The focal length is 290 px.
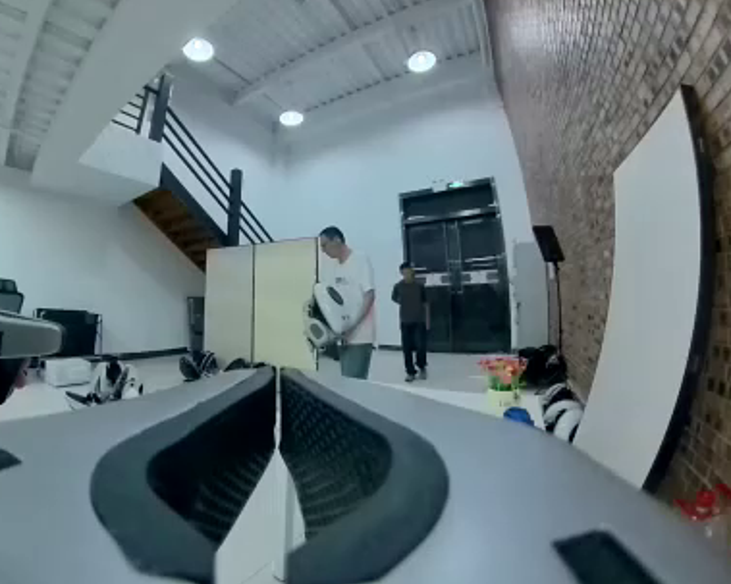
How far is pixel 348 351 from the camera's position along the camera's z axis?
229.9 centimetres

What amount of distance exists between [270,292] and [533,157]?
4.150 metres

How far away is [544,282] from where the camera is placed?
14.550 ft

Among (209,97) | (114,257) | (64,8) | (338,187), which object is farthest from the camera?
(338,187)

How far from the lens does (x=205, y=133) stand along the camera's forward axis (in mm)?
4639

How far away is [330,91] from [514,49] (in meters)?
4.548

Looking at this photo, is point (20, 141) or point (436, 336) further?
point (436, 336)

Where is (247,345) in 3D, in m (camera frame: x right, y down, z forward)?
(-1.440, 0.727, 3.492)

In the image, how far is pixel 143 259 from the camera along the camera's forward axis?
388.5 centimetres

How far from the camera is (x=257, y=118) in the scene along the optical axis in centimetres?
611.6

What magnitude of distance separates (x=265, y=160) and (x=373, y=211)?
297.2 cm

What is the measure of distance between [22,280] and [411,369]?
5.730 metres

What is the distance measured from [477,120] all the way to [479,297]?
3596 mm

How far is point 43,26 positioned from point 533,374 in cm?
577.0

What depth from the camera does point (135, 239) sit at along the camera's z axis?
3.734 m

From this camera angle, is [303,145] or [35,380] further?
[303,145]

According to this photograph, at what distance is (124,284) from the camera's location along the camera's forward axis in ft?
11.740

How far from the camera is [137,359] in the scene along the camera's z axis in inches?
148.39

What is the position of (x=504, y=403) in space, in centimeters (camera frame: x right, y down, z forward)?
(48.5, 39.0, 101.6)

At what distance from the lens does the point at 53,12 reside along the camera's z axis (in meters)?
0.568

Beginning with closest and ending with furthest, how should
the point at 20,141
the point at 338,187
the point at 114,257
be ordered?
the point at 20,141 < the point at 114,257 < the point at 338,187

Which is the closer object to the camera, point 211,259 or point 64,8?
point 64,8

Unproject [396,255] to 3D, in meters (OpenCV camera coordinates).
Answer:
(0.662, -0.756, 6.249)
